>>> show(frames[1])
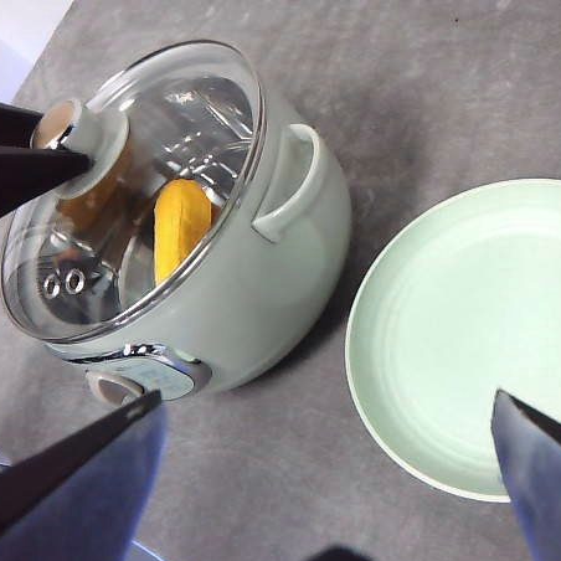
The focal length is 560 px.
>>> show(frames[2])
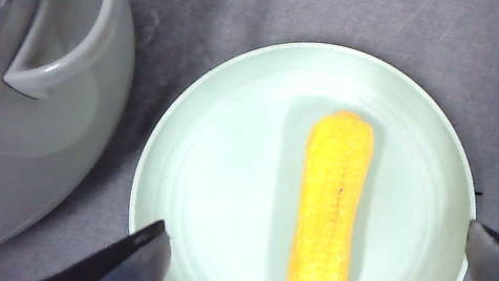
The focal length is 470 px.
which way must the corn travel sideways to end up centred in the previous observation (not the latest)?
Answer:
right
